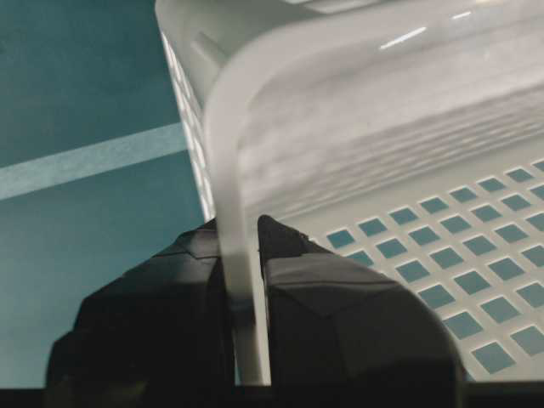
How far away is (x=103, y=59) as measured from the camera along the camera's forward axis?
0.621ft

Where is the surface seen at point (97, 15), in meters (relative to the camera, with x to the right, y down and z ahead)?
(-0.056, -0.062, 0.182)

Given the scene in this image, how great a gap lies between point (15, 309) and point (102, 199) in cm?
6.1

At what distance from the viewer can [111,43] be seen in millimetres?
188

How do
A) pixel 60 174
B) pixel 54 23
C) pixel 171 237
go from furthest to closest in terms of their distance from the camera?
pixel 171 237
pixel 60 174
pixel 54 23

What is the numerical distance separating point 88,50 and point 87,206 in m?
0.062

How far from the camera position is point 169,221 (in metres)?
0.231

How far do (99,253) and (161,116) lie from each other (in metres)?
0.065

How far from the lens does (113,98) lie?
0.197 m

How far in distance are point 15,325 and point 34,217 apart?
0.053 meters

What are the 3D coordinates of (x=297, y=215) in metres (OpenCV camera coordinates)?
(0.016, 0.007, 0.247)

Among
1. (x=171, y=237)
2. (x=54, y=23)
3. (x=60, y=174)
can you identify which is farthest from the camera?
(x=171, y=237)

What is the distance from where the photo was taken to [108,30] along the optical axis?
7.30 inches

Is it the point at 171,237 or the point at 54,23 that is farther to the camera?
the point at 171,237

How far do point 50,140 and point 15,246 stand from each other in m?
0.047

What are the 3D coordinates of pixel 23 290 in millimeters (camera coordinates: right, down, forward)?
(-98, 37, 222)

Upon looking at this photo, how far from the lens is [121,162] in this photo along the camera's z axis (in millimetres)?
211

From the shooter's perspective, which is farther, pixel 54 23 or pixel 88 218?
pixel 88 218

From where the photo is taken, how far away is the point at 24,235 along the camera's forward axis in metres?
0.211

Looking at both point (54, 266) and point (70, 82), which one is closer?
point (70, 82)

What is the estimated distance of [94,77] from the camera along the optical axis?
0.628 ft

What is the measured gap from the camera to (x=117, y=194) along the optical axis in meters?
0.216

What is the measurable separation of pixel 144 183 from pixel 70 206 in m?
0.030
